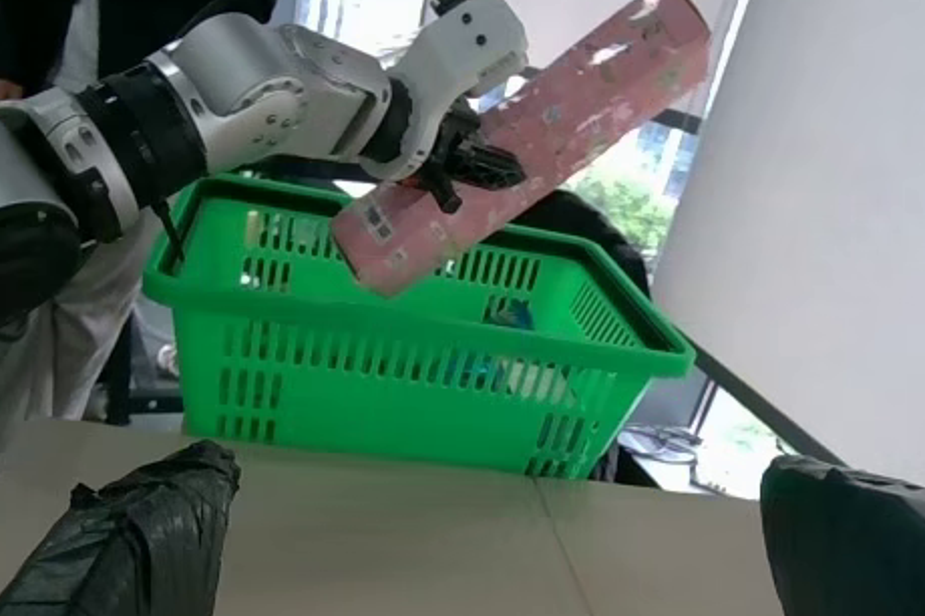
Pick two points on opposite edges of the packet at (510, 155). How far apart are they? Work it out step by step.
Real span ~ 25.2 cm
Opposite edges: (355, 269), (703, 16)
Apparent span = sqrt((703 - 355)**2 + (269 - 16)**2) = 430 px
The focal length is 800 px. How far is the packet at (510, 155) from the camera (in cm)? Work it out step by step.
Depth = focal length * real span / apparent span = 800 * 25.2 / 430 = 46.9 cm
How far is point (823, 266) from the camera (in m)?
0.886
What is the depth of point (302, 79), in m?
0.354
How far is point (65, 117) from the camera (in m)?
0.329
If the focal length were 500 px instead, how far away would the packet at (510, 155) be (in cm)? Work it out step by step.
Depth = focal length * real span / apparent span = 500 * 25.2 / 430 = 29.3 cm
